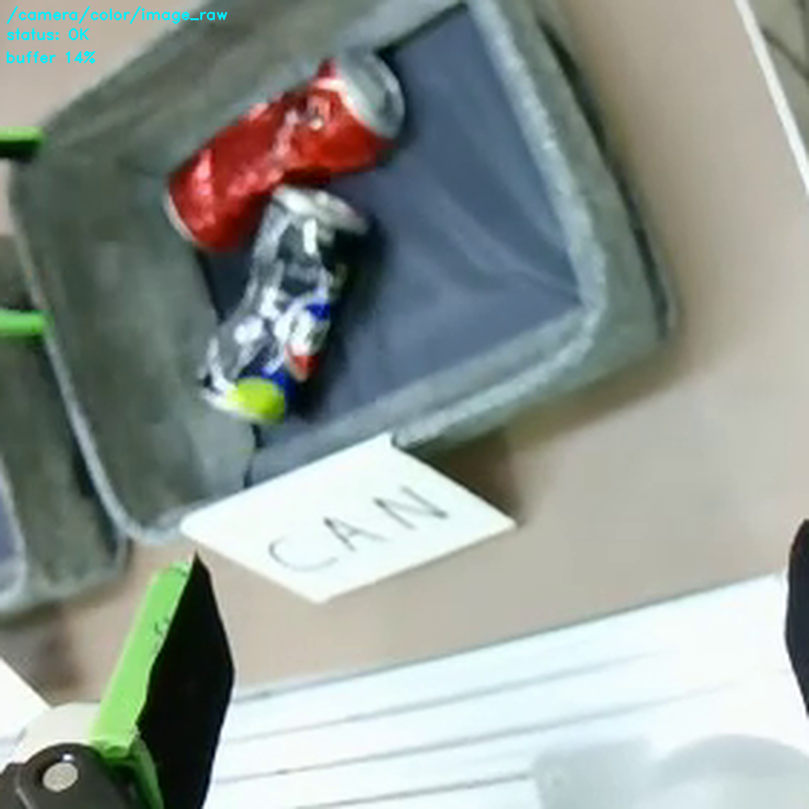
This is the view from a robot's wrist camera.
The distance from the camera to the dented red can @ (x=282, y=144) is 50.9cm.
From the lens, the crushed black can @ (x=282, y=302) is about 50.4cm away.
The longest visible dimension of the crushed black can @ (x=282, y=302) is 11.8cm.
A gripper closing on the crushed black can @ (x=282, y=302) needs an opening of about 4.7cm.
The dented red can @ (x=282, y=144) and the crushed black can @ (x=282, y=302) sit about 7.9cm from each other.
